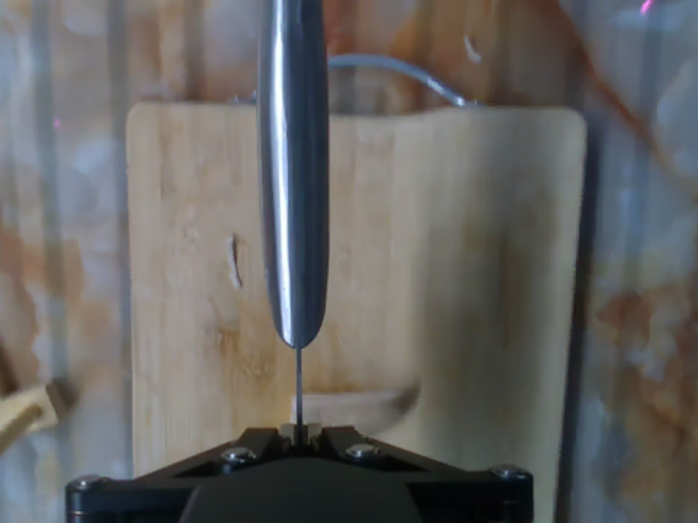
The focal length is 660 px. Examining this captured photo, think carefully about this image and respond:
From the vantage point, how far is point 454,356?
359 mm

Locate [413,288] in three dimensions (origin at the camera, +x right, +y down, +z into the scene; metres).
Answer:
(0.034, 0.014, 0.351)

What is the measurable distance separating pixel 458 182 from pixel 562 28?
3.81 inches

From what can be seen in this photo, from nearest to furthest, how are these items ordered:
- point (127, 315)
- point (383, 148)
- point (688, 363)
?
1. point (383, 148)
2. point (127, 315)
3. point (688, 363)

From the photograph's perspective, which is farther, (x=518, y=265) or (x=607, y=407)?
(x=607, y=407)

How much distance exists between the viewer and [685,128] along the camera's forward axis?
1.189 ft

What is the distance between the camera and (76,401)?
0.37m

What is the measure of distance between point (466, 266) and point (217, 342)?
0.14 meters

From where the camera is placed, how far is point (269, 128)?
14.6 cm

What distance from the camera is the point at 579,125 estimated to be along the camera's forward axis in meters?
0.34

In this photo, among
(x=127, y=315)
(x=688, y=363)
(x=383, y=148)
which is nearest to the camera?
(x=383, y=148)

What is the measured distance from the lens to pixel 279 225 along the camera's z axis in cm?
15.1

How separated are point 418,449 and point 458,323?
7.5 cm

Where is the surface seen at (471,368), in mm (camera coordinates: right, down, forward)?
(66, 58, 360)

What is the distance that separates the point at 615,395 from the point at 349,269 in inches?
6.84

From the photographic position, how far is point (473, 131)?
338mm

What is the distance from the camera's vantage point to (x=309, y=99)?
5.66 inches

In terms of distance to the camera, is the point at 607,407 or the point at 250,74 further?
the point at 607,407

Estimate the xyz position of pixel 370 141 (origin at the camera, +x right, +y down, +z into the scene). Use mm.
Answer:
(11, -61, 337)

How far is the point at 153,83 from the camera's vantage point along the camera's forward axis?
34.1 cm

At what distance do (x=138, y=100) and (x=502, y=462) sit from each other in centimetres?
27.9

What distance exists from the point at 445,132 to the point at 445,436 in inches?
6.49

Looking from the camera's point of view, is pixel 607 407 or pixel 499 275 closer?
pixel 499 275
